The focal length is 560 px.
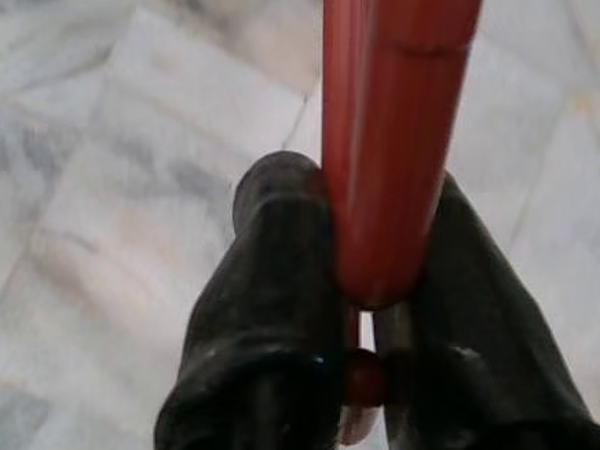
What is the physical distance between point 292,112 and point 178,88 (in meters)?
0.168

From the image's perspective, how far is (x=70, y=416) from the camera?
27.03 inches

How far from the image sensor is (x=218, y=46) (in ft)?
2.622

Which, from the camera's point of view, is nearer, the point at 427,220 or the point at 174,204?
the point at 427,220

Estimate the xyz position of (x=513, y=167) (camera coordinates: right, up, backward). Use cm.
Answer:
(27.5, 7.5, -71.0)

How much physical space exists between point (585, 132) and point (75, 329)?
70.7 cm

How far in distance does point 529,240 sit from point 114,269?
0.528 metres

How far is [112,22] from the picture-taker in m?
0.831

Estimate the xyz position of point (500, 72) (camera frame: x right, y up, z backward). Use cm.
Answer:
(27.1, 20.7, -74.8)

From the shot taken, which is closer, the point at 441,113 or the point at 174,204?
the point at 441,113

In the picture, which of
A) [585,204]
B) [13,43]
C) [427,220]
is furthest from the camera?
[13,43]

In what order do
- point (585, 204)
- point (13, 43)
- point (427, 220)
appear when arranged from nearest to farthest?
point (427, 220), point (585, 204), point (13, 43)

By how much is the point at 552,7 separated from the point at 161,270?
643 mm

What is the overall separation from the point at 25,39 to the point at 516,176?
2.406ft

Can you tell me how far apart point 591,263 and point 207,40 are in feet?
1.951

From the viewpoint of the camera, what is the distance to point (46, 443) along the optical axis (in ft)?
2.238

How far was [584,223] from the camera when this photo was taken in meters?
0.685

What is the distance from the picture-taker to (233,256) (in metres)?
0.066

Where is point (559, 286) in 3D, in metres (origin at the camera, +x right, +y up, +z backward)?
(0.315, -0.075, -0.667)

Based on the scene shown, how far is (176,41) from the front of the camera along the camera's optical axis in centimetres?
80.8

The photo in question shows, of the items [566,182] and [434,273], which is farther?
[566,182]

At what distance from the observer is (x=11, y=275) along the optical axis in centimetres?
74.6

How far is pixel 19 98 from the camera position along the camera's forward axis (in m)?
0.816
